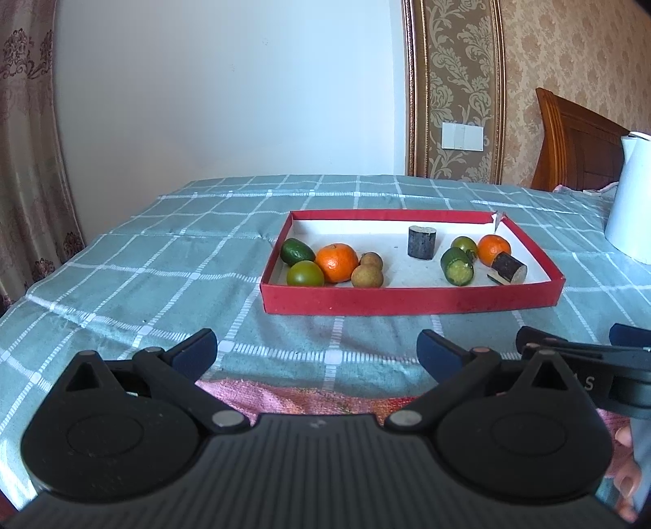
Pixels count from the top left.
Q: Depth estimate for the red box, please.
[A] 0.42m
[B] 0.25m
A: A
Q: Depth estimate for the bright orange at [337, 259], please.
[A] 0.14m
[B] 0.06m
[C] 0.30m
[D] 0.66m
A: C
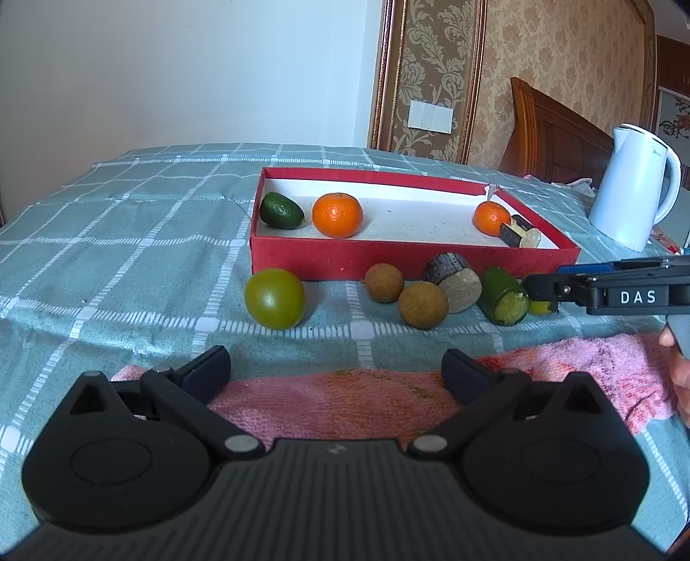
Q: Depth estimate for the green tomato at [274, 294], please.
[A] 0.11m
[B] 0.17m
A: B
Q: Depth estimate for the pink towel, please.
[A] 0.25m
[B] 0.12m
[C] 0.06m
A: B
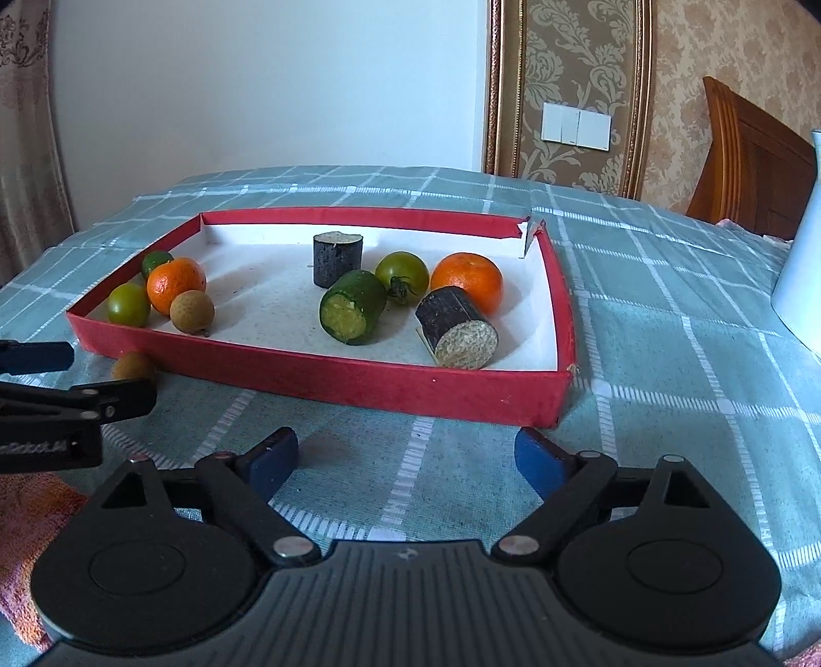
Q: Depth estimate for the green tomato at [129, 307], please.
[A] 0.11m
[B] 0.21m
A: B
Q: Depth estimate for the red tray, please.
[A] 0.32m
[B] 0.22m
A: A
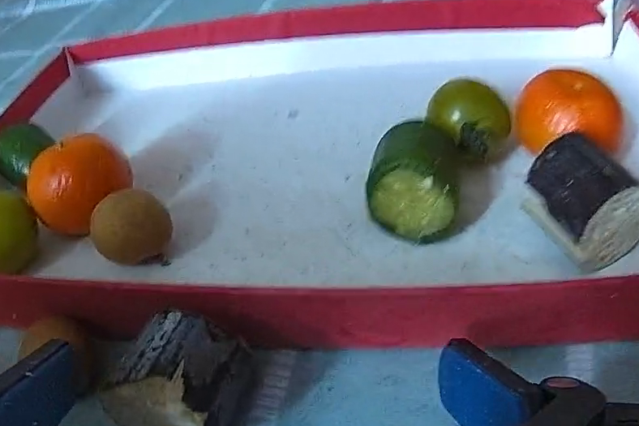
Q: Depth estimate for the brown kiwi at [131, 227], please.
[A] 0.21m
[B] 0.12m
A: A
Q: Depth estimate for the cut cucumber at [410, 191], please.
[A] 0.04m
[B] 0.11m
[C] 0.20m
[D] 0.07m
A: C
